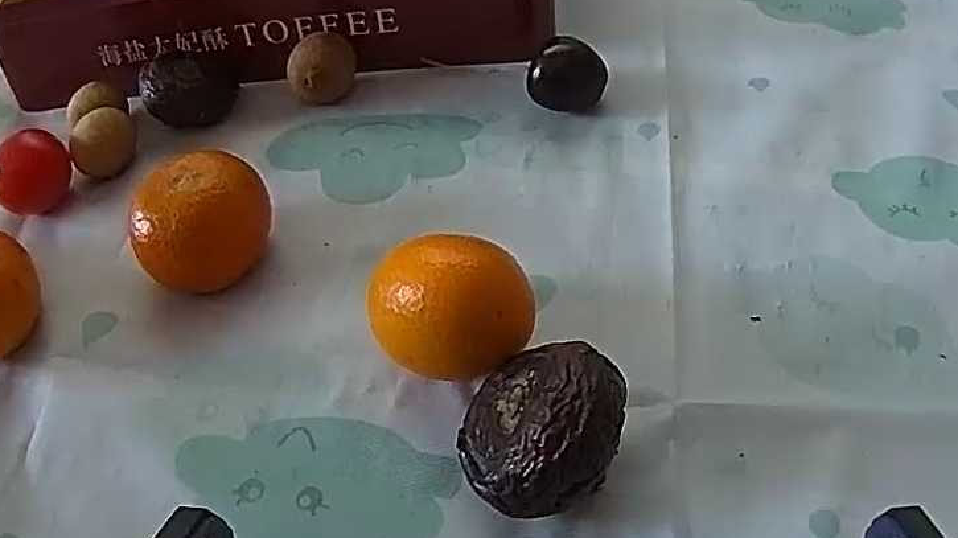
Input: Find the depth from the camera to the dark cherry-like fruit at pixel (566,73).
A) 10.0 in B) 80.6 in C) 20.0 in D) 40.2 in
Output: A
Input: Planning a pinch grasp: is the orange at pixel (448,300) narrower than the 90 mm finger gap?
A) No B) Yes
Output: B
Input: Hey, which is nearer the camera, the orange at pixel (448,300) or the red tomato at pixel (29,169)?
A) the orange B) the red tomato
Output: A
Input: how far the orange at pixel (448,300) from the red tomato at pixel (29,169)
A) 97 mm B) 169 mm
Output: B
